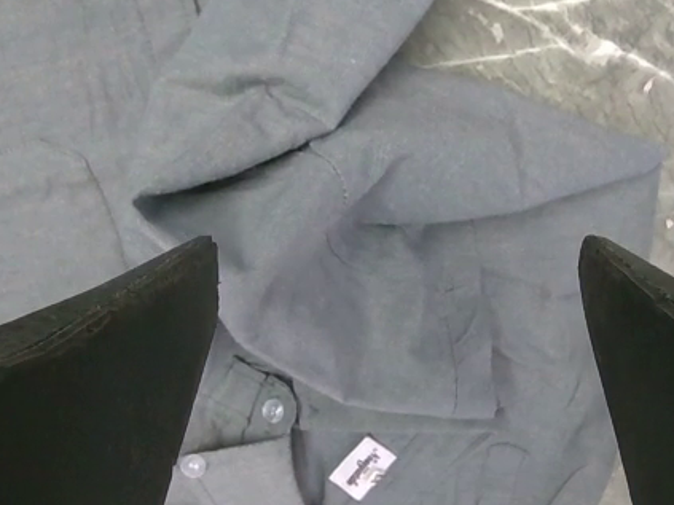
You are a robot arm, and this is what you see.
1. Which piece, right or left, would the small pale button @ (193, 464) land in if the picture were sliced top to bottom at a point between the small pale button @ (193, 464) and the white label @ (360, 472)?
Left
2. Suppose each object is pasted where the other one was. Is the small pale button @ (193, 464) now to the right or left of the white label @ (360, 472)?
Right
